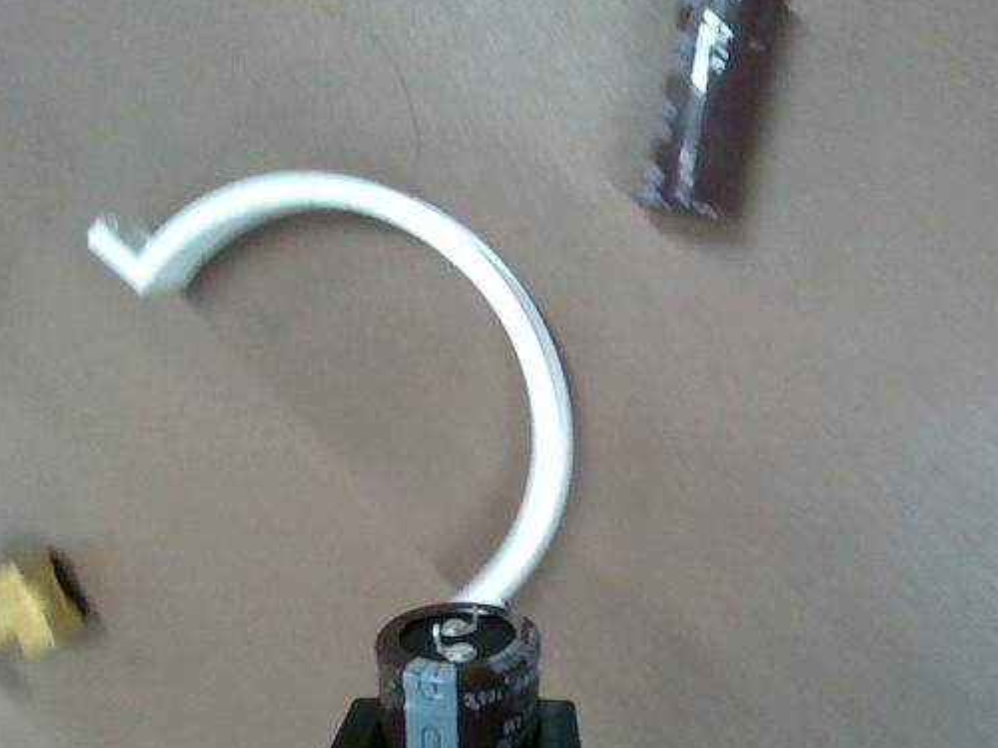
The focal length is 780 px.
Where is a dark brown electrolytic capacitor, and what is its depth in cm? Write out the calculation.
Pixel: (695, 170)
Endpoints: (666, 89), (757, 109)
Size in the image = sqrt((757 - 666)**2 + (109 - 89)**2) = 93 px
Actual size ~ 2.5 cm
Depth = focal length * actual size / size in the image = 780 * 2.5 / 93 = 21.0 cm
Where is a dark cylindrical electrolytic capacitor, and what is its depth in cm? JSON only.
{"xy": [456, 661], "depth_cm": 13.1}
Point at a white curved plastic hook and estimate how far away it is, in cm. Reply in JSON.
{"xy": [158, 260], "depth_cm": 24.8}
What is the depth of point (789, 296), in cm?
23.2
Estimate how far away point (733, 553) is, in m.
0.256
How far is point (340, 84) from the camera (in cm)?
24.4
